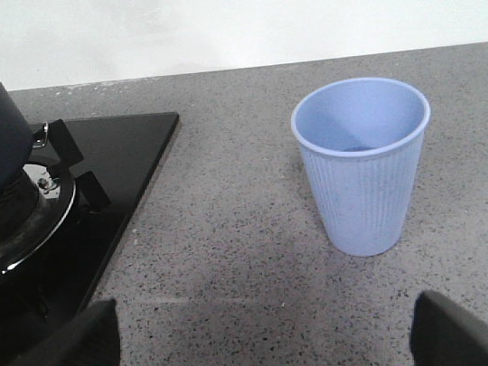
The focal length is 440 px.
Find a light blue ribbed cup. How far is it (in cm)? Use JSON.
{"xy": [360, 126], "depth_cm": 31.7}
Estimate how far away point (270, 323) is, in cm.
29.9
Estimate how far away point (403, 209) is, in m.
0.298
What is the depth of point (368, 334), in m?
0.281
